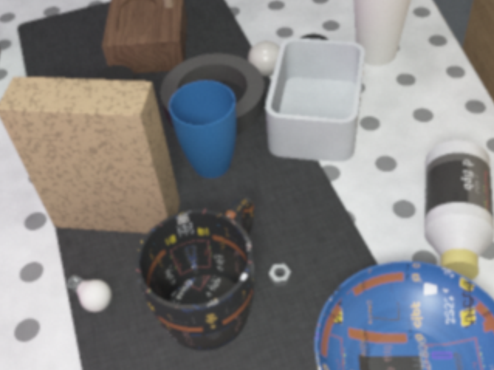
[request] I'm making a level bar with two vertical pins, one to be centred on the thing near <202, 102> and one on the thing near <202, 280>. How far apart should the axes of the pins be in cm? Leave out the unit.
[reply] 16.5
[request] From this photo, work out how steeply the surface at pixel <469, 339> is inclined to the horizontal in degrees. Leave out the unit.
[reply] 31
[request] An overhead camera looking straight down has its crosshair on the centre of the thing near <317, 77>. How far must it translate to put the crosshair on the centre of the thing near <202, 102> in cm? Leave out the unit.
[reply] 12.5
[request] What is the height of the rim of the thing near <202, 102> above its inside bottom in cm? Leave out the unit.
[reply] 8.0
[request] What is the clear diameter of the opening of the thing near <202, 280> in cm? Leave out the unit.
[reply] 8.1
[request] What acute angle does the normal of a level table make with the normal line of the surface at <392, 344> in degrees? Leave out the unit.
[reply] 0
